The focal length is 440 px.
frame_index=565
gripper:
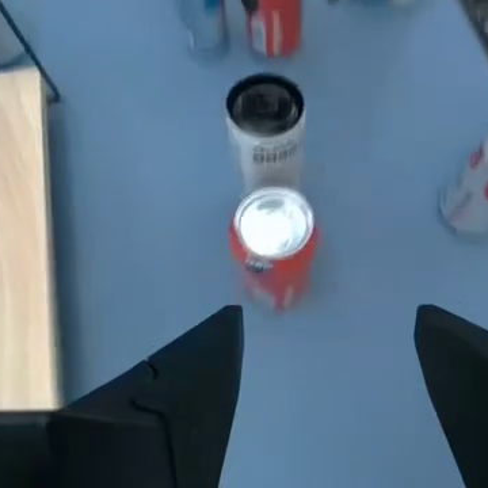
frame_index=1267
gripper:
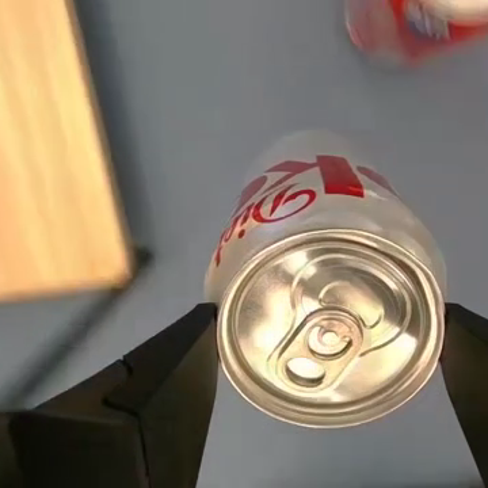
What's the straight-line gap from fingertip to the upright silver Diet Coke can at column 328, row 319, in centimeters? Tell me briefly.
1.1 centimeters, roughly.
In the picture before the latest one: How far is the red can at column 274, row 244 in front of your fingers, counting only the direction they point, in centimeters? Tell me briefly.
Estimated 18.2 centimeters.
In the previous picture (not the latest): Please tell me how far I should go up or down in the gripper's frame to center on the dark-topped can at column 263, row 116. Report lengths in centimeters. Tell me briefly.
That's 3.8 centimeters up, gripper frame.
